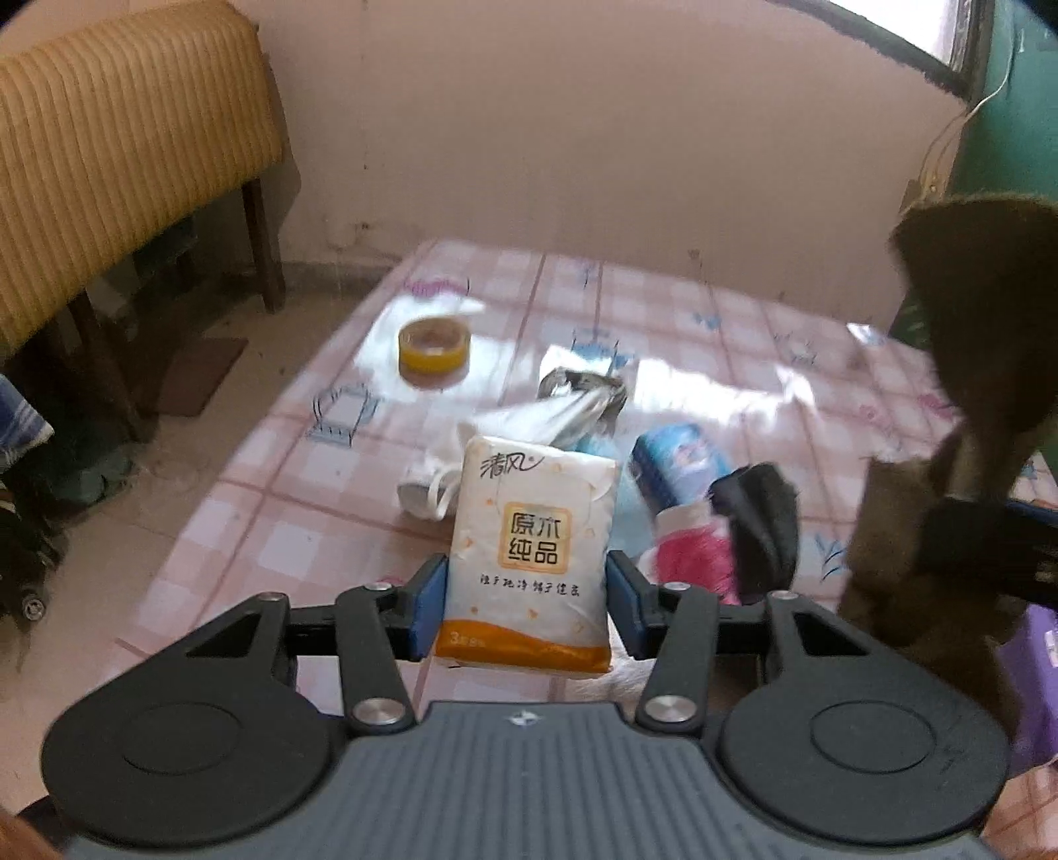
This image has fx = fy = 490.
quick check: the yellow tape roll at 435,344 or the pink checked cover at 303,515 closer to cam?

pink checked cover

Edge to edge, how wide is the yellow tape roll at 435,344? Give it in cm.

5.8

